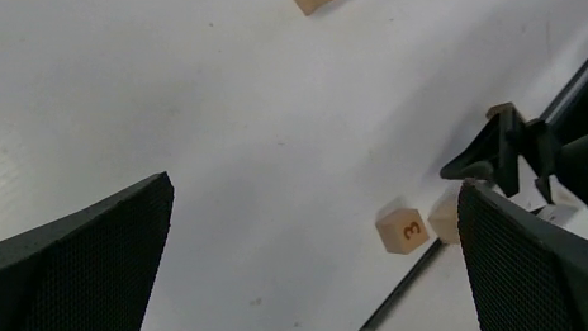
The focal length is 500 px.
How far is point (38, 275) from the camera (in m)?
0.083
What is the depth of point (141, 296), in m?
0.127
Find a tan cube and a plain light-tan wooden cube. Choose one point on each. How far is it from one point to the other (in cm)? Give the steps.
Tan cube: at (402, 230), depth ≈ 42.7 cm
Plain light-tan wooden cube: at (444, 217), depth ≈ 46.5 cm
Gap across the image ≈ 4.5 cm
Depth gap = 46.5 - 42.7 = 3.8 cm
Straight-line distance = √(gap across the image² + depth gap²) = √(4.5² + 3.8²) = 5.9 cm
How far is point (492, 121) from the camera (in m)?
0.423
